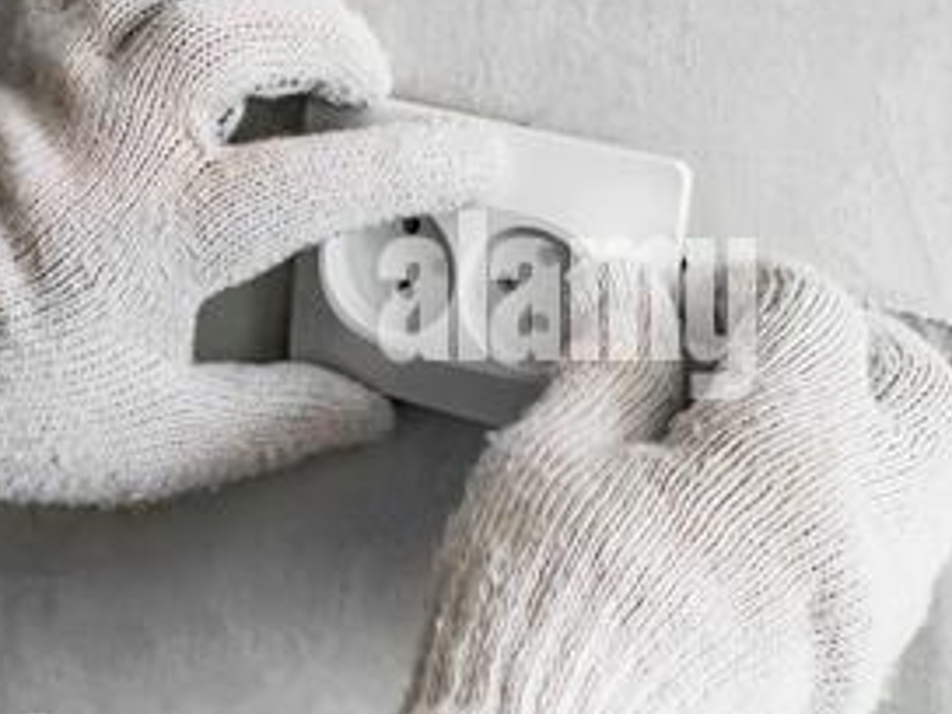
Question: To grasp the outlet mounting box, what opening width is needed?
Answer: ~4.6in

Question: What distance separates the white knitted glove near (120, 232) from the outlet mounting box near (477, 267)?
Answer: ~3.8in

